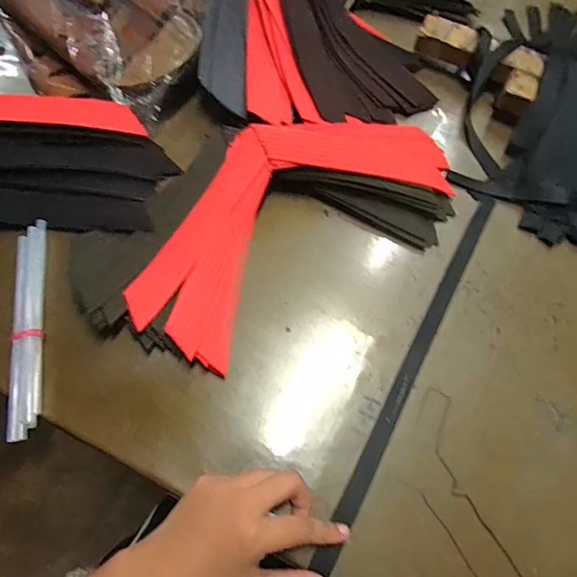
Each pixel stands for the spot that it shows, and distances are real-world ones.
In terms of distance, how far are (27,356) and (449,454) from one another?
0.351 meters

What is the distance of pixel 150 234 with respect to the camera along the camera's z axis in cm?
38.5

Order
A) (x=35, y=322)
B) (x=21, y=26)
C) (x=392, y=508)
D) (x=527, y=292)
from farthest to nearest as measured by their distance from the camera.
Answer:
1. (x=21, y=26)
2. (x=527, y=292)
3. (x=35, y=322)
4. (x=392, y=508)

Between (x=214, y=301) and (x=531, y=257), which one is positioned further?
(x=531, y=257)

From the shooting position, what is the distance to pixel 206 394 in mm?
353

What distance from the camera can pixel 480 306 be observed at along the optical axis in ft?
1.295

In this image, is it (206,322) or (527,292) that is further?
(527,292)

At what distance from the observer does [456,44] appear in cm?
47.8

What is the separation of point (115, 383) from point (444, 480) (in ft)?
0.910

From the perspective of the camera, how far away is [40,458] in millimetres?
975

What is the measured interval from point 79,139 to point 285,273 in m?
0.247

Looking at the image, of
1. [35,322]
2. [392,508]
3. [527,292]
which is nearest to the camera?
[392,508]

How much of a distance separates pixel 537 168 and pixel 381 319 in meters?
0.229

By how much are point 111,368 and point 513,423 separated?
0.340 m

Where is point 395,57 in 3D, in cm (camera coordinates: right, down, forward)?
(12.2, -26.4, 48.6)

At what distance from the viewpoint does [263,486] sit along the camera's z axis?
296mm

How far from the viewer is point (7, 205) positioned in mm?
408

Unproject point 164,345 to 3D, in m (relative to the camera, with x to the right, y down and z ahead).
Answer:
(-0.105, 0.049, 0.362)

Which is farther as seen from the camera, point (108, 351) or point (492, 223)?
point (492, 223)

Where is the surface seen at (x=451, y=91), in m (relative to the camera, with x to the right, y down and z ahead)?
(0.191, -0.231, 0.497)

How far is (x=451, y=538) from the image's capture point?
318mm

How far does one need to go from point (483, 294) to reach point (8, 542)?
114.8cm

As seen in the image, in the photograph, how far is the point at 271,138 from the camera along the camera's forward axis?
1.316 feet
